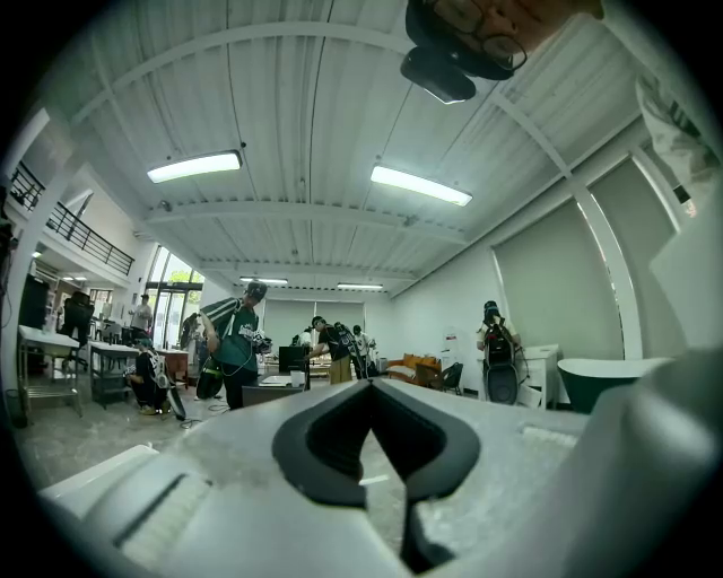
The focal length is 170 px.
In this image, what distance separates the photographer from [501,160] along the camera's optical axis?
1.31 m

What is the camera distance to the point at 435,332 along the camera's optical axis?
356.8cm

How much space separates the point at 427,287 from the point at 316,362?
13.404 ft

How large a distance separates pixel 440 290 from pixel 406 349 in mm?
1999

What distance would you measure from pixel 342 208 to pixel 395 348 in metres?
4.28

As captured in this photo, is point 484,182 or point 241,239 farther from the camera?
point 241,239

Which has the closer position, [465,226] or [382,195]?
[382,195]

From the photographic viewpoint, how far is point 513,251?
6.769ft

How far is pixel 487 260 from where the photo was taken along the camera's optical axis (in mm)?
2471

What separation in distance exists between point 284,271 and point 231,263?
1317 mm

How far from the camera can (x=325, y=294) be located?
16.013 feet

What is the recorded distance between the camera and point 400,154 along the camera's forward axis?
1420 millimetres

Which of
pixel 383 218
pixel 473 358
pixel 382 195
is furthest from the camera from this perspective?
pixel 473 358

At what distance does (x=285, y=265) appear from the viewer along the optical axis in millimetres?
3585

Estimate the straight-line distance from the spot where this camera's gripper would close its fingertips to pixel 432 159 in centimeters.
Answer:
210.0

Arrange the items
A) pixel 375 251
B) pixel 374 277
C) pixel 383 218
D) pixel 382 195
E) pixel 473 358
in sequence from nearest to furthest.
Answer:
pixel 382 195
pixel 383 218
pixel 473 358
pixel 375 251
pixel 374 277

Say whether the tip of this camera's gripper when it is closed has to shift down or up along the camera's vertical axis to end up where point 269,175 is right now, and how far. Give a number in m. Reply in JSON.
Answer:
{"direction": "up", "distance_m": 1.391}

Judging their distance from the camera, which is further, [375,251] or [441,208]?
[375,251]

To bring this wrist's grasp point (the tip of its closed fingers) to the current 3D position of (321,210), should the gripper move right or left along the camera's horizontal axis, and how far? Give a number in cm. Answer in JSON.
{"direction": "left", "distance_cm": 61.2}

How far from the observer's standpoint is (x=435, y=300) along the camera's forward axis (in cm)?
364.3

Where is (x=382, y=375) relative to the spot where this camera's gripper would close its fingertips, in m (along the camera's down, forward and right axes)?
(2.475, 4.904, 0.450)

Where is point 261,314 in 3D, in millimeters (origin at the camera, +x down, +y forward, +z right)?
(586, 4505, -3103)

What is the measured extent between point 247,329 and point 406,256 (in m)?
3.12

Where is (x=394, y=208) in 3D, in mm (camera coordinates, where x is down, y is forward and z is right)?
(-1197, 2200, 376)

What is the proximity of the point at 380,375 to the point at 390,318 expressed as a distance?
182.6cm

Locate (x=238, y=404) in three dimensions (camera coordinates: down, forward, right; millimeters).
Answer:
(893, 1040, -1039)

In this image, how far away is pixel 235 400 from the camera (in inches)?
40.92
